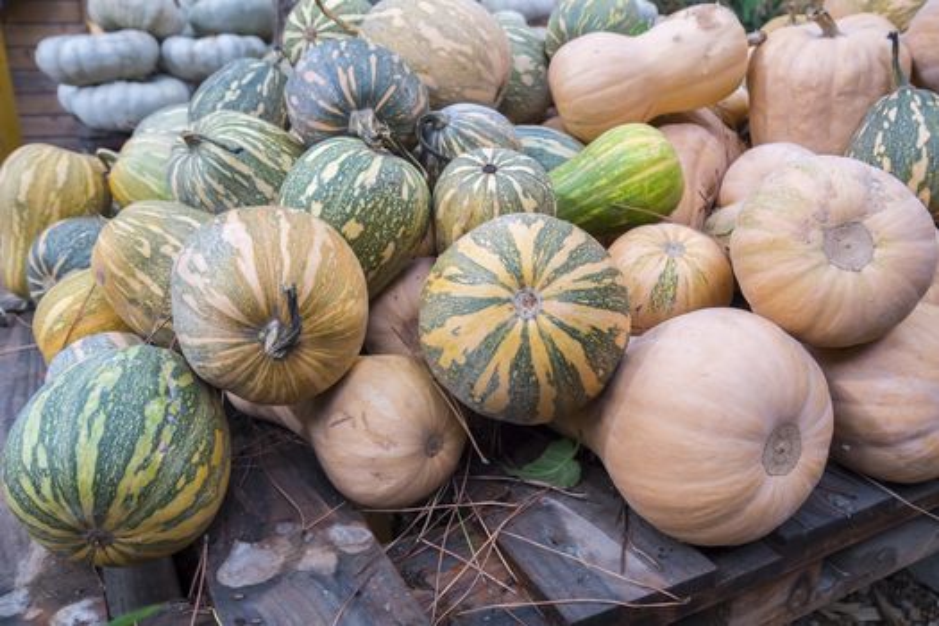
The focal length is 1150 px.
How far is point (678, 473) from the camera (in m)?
1.041
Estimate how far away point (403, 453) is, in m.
1.111
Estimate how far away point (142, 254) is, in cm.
120.7
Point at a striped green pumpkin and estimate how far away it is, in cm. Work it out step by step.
Position in the image: (524, 319)
Endpoints: (431, 371), (614, 267)
Span in pixels = sqrt((614 - 431)^2 + (371 - 267)^2) = 210 px
Real span: about 19.5 cm
Depth = focal length * real span / span in pixels = 1150 * 19.5 / 210 = 106.8 cm
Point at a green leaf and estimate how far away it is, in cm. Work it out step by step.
Position in the image: (553, 465)
Endpoints: (508, 473), (576, 458)
Span in pixels = sqrt((576 - 508)^2 + (473 - 458)^2) = 70 px
Real span: about 7.1 cm
Depth = focal length * real span / span in pixels = 1150 * 7.1 / 70 = 116.6 cm
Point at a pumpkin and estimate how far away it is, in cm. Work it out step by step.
Position in the image: (710, 428)
Endpoints: (564, 431), (829, 414)
Span in pixels = sqrt((829 - 564)^2 + (431 - 414)^2) = 266 px
Real span: about 24.3 cm
Depth = focal length * real span / span in pixels = 1150 * 24.3 / 266 = 105.1 cm
